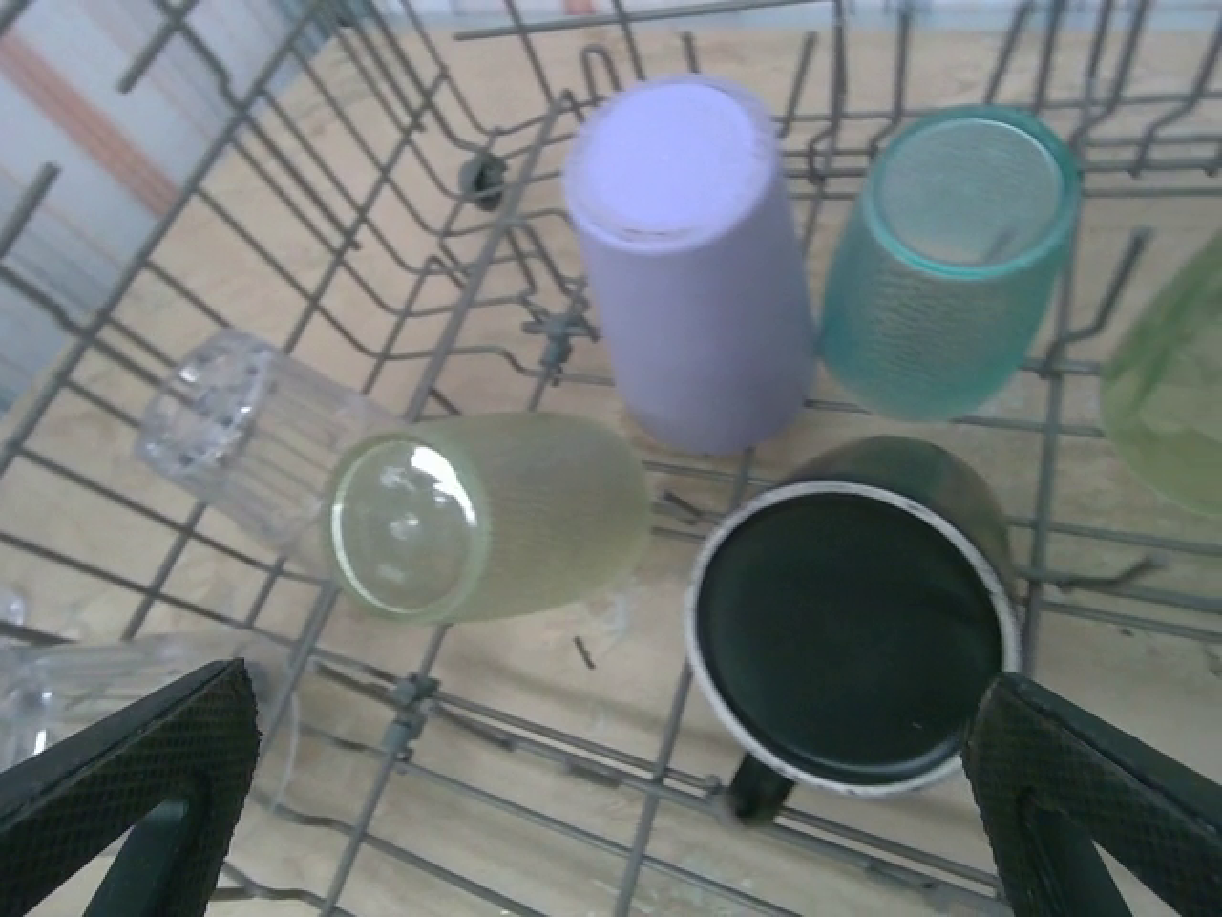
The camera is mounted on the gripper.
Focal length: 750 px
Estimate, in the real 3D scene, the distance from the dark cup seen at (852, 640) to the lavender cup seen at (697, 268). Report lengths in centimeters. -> My estimate is 10.6 centimeters.
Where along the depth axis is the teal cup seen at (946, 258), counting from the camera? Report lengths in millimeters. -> 208 millimeters from the camera.
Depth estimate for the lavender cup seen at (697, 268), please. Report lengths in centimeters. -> 20.8 centimeters from the camera.
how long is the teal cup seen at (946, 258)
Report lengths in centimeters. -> I'd put the teal cup seen at (946, 258) at 10.5 centimeters.
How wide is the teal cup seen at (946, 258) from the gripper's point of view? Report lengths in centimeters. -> About 6.6 centimeters, judging by the image.
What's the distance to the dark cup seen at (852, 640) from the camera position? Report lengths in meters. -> Approximately 0.184 meters.
